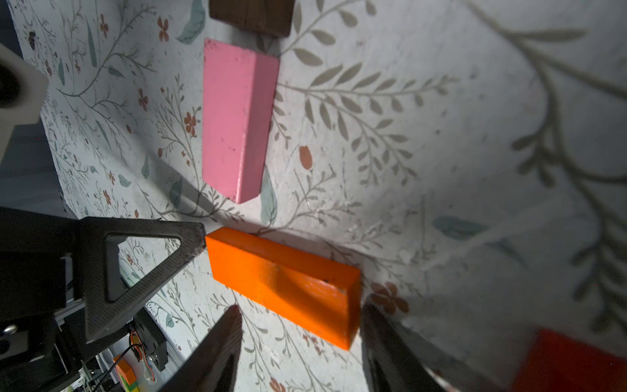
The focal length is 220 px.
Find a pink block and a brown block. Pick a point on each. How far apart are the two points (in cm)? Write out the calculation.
Pink block: at (240, 72), depth ~ 8.2 cm
Brown block: at (258, 15), depth ~ 7.3 cm
Difference in the image plane ~ 1.5 cm
Depth difference = 8.2 - 7.3 = 0.9 cm
Total distance = sqrt(difference in the image plane**2 + depth difference**2) = sqrt(1.5**2 + 0.9**2) = 1.7 cm
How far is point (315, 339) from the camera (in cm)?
11.9
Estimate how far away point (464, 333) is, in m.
0.07
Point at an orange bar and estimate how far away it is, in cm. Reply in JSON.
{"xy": [305, 286], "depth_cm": 9.0}
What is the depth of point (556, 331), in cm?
6.1
